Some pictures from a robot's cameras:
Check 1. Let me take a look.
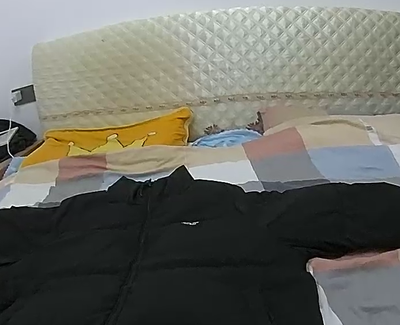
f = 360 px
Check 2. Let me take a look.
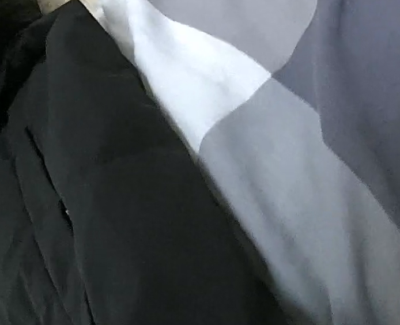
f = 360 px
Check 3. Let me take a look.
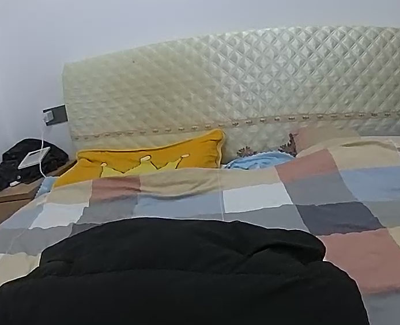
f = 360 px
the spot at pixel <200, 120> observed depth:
146 centimeters
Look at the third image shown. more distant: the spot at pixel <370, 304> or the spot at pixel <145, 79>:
the spot at pixel <145, 79>
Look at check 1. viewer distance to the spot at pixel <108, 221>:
74 centimeters
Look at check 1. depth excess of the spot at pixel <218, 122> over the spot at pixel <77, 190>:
41 centimeters
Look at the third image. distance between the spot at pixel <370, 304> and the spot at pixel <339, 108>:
97 centimeters
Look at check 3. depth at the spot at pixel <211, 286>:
39 centimeters
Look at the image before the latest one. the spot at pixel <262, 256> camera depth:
11 centimeters
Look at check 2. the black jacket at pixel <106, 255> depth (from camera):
11 centimeters
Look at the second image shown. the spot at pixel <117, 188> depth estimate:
12 centimeters
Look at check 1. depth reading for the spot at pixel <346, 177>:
92 centimeters
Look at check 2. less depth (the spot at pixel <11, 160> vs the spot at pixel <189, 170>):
the spot at pixel <189, 170>
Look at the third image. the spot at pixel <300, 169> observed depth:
110 centimeters
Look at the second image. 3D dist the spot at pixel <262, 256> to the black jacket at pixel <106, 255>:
5 centimeters
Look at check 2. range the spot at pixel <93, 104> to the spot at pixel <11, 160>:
12 centimeters
